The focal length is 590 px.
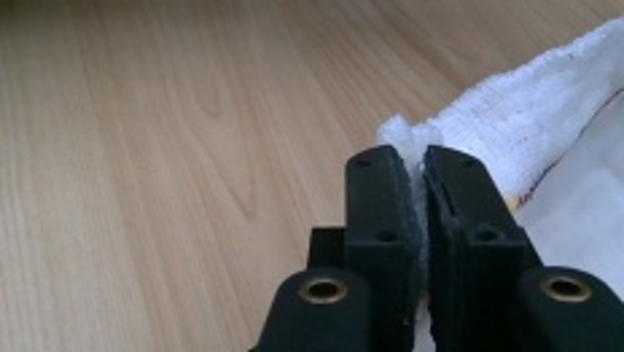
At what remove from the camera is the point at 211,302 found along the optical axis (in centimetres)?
19.4

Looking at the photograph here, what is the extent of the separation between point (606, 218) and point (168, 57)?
194 millimetres

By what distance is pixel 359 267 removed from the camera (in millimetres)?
77

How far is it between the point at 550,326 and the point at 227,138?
0.604ft

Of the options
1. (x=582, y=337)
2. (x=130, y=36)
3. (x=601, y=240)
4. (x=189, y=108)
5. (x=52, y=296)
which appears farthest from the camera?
(x=130, y=36)

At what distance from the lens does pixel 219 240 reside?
0.21 m

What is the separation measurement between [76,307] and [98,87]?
9.4 centimetres

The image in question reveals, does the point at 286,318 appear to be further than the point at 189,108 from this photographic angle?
No

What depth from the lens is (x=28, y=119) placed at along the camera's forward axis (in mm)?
230

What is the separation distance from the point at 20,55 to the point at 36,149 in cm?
5.1

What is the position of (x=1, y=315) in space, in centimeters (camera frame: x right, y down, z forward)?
(-9.3, 4.2, 18.6)

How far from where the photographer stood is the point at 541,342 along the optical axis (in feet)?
0.20

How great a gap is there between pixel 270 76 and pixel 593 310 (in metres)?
0.21

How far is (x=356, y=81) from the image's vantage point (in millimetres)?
259

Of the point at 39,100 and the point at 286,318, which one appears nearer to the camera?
the point at 286,318

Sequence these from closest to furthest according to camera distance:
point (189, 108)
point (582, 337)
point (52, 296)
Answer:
point (582, 337) → point (52, 296) → point (189, 108)

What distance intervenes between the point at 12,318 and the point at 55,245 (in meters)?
0.03

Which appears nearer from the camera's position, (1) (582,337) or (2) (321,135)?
(1) (582,337)

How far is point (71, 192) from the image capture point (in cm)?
21.3

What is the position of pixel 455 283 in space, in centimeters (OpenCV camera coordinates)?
(1.9, 1.4, 7.7)

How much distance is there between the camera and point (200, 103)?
0.24 m

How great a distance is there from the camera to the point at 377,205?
0.283 ft

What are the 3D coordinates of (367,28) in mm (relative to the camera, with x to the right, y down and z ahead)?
(27, -72, 281)
